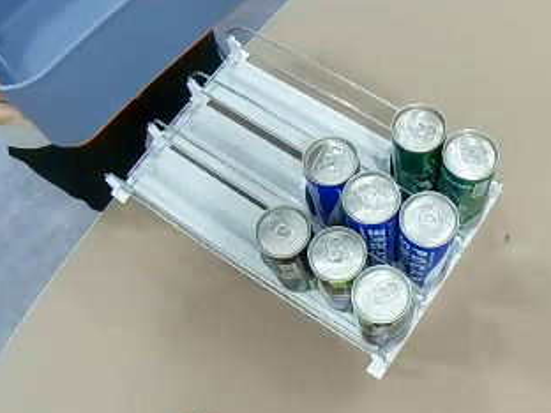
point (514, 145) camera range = 69.5 cm
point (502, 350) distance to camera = 61.2 cm
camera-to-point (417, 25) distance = 77.9 cm
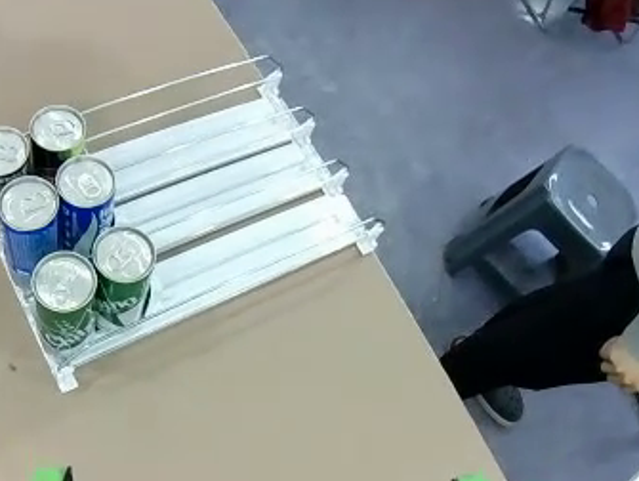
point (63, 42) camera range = 78.1 cm
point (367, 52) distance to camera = 216.7 cm
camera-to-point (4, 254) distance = 64.3 cm
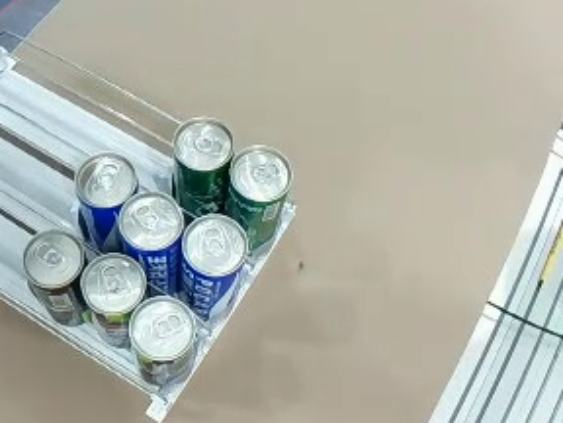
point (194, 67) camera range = 77.8 cm
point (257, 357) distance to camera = 65.5 cm
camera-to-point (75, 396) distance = 61.4 cm
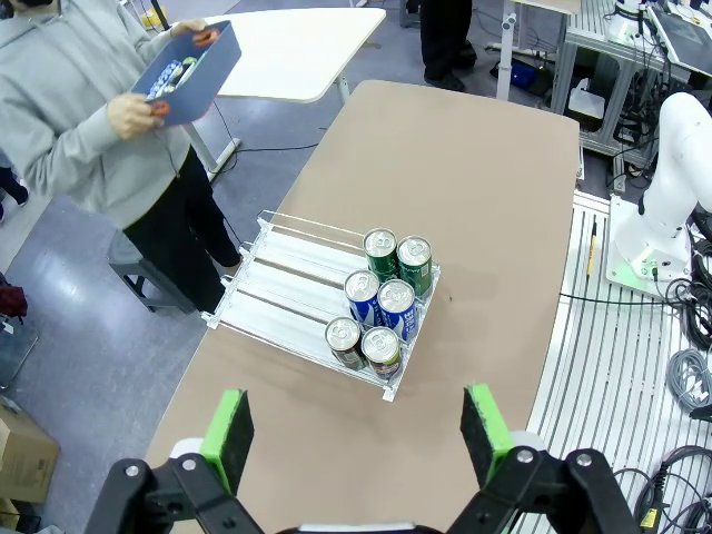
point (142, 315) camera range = 183.6 cm
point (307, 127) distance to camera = 232.5 cm
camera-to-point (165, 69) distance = 78.1 cm
